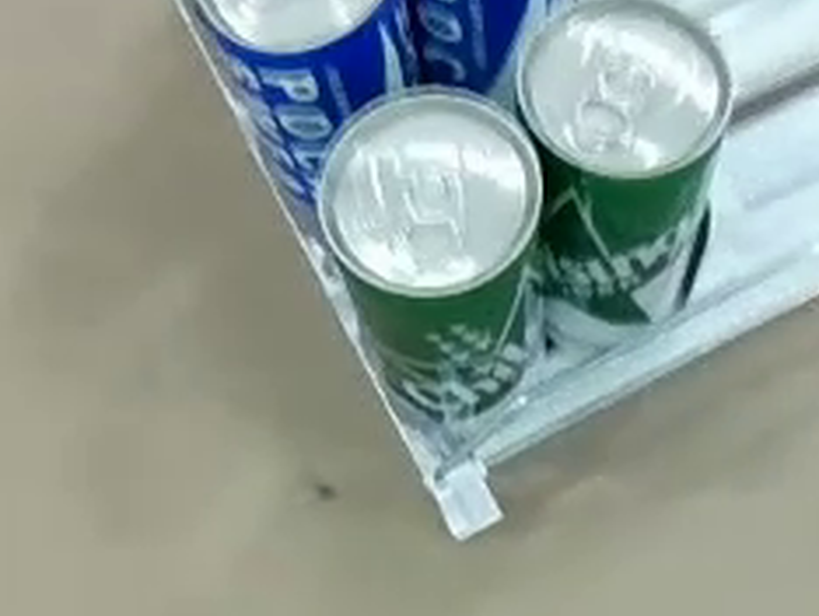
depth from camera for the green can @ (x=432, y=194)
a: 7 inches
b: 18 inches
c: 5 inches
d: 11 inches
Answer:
d
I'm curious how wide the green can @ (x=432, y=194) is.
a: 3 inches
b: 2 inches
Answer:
b
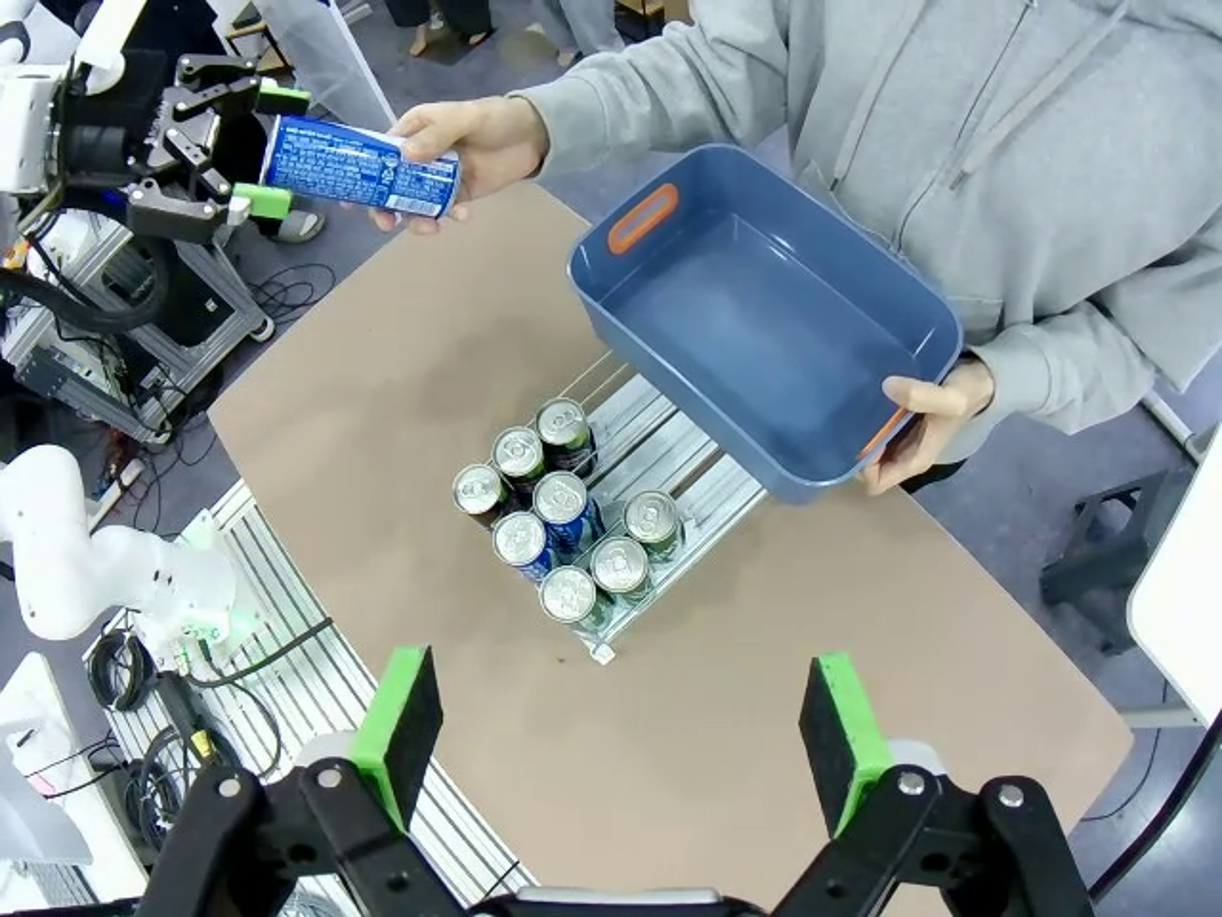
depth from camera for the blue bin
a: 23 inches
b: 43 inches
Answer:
a
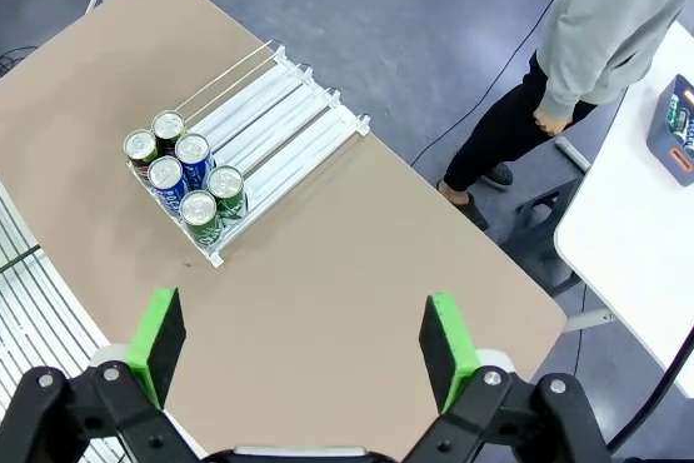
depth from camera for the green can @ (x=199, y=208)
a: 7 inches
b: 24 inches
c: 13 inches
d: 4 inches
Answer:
b
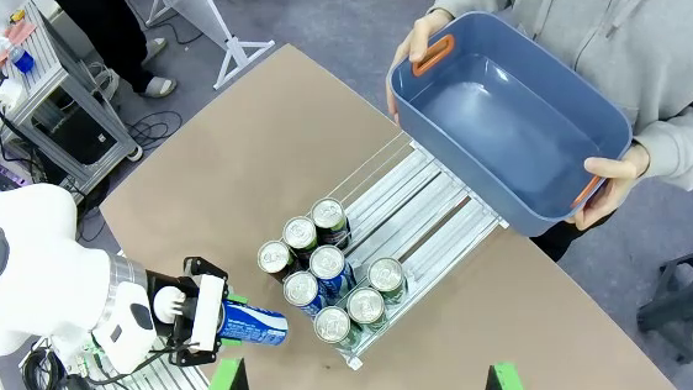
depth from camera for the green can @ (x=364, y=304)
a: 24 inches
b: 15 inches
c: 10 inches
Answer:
a
